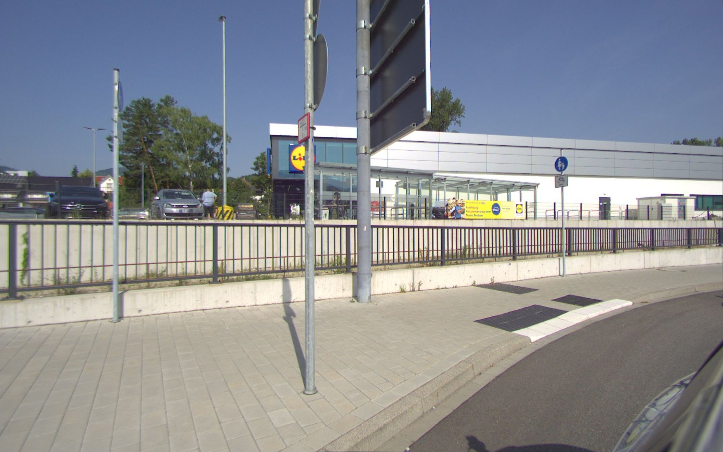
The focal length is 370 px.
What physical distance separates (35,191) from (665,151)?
44.3m

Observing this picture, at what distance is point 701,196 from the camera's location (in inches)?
1385

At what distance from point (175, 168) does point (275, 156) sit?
163 ft

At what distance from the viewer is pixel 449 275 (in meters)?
8.27

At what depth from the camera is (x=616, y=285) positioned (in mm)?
8459

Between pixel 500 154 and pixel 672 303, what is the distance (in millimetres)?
25036

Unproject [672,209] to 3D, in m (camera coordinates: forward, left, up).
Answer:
(28.58, -24.13, 0.89)

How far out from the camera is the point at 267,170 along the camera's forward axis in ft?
92.0

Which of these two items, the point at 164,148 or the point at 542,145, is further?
the point at 164,148

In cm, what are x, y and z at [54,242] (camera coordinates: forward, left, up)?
(1192, 962, -63)

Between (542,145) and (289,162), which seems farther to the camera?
(542,145)

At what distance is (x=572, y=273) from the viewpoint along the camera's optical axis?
10456 mm

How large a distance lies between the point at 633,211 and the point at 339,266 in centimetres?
3638

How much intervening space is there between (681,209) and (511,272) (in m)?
30.7

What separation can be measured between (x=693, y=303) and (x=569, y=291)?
213cm

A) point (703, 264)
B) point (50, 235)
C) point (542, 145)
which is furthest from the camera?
point (542, 145)

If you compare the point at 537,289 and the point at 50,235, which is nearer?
the point at 537,289

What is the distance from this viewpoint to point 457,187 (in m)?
29.7

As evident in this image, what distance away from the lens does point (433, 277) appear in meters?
8.06

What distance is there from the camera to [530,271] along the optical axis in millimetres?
9605

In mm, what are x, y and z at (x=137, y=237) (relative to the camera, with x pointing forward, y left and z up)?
(13133, 7701, -541)

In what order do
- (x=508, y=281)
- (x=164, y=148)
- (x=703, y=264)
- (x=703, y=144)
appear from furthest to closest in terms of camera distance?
(x=164, y=148)
(x=703, y=144)
(x=703, y=264)
(x=508, y=281)

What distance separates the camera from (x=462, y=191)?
29987mm
